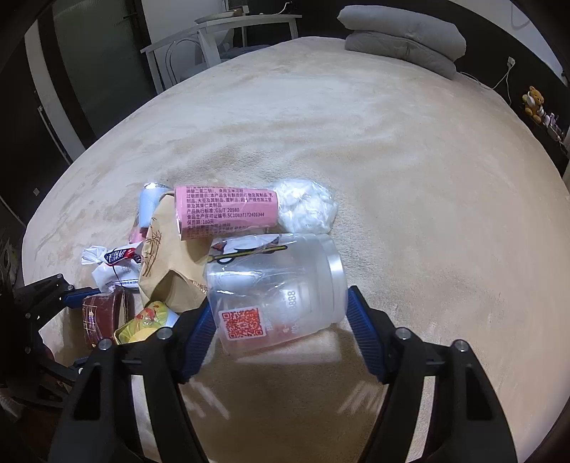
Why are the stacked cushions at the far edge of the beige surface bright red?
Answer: They aren't red; the stacked cushions are grey.
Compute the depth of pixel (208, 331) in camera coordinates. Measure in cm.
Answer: About 9.2 cm
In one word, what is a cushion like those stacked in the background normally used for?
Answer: Comfort
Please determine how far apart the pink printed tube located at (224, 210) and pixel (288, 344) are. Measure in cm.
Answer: About 9.6 cm
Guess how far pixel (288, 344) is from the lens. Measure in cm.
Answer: About 13.5 cm
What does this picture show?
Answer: A black and blue robotic gripper is next to a small pile of packaging and wrappers, including a clear plastic container, on a broad beige surface in a room.
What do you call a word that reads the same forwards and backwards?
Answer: A palindrome
